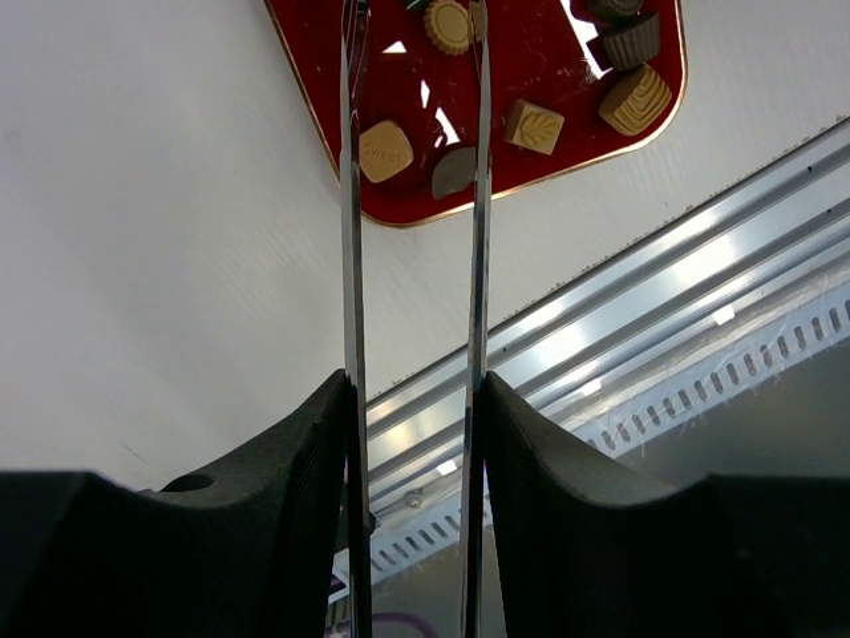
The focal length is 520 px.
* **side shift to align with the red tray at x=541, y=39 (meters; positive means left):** -0.06
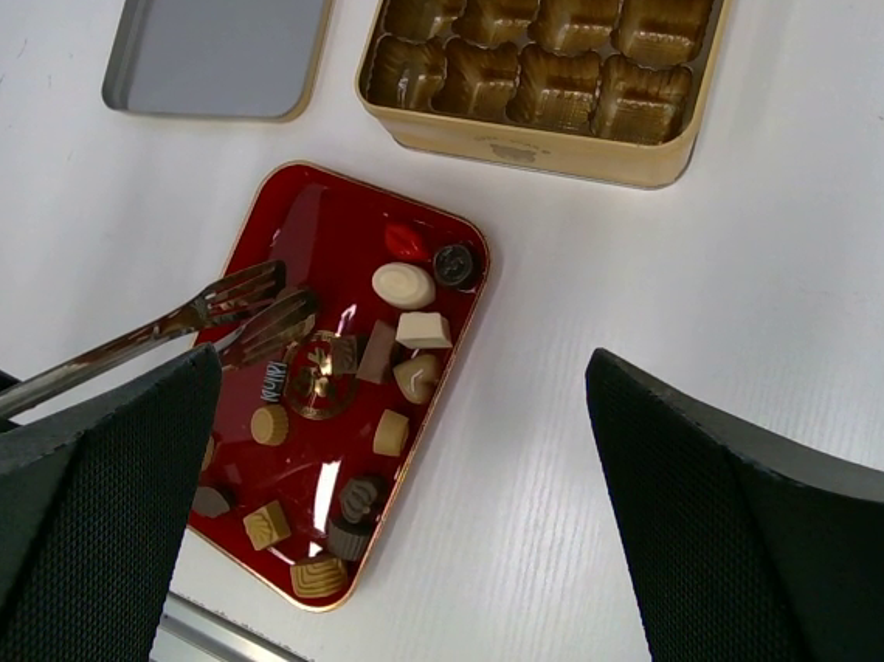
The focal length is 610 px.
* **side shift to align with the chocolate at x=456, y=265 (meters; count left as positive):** -0.03
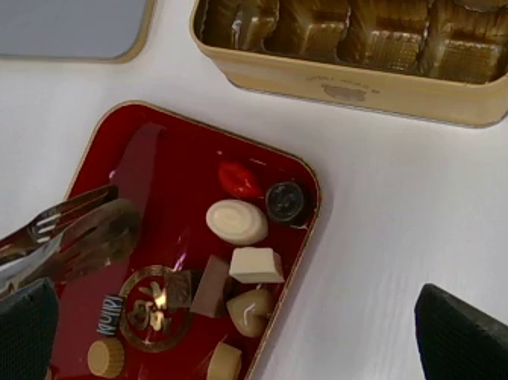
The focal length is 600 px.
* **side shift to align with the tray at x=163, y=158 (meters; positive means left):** +0.05
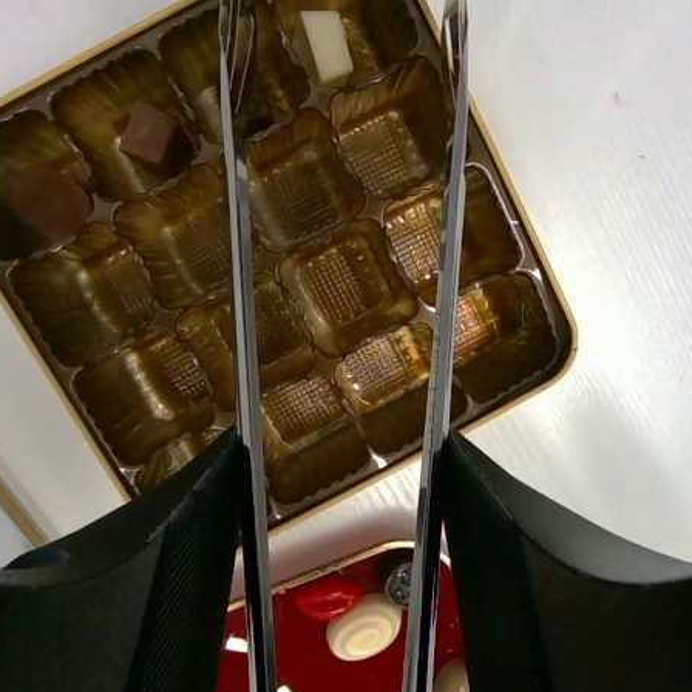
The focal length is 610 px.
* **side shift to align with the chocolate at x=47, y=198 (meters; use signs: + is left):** +0.12
